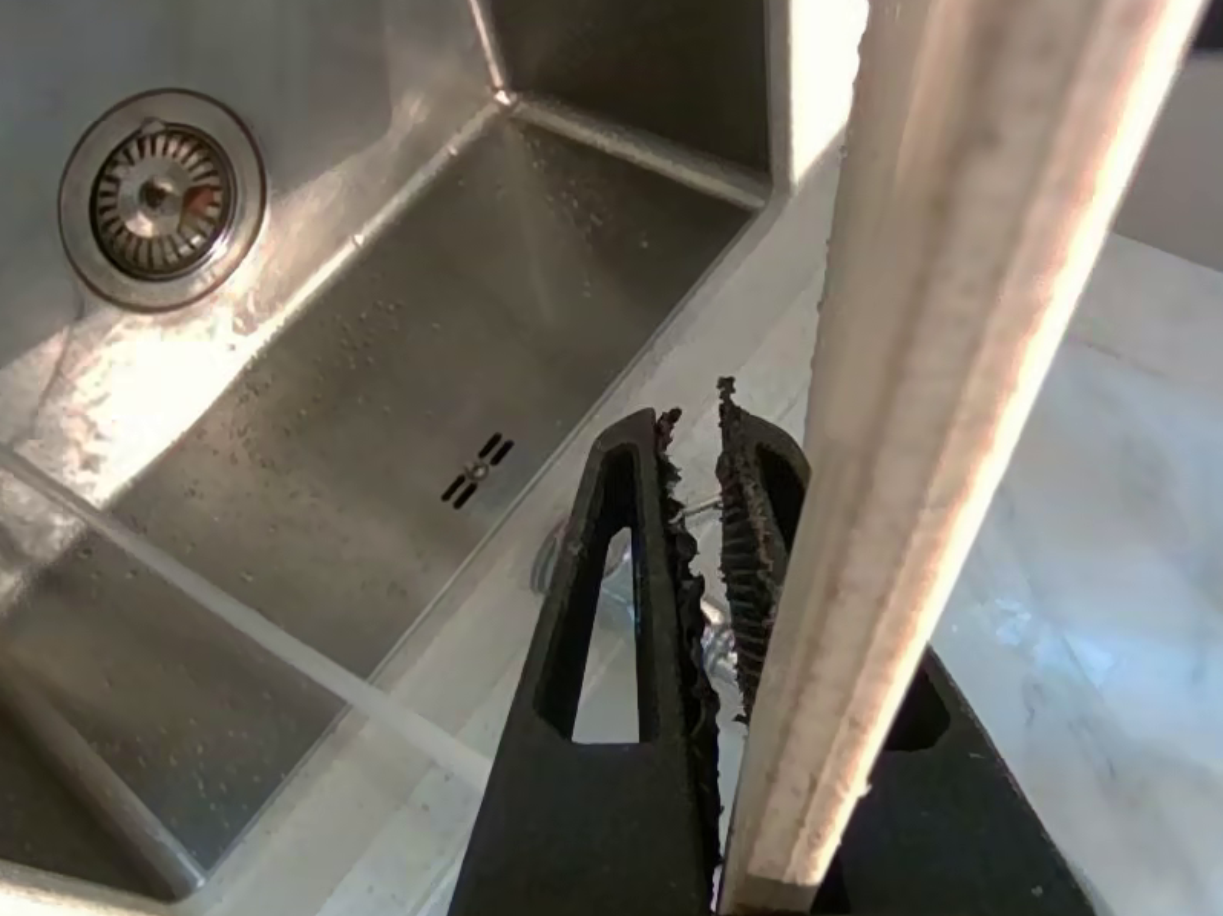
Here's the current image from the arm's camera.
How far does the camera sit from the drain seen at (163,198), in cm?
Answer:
50.8 centimetres
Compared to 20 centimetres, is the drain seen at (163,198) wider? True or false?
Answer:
False
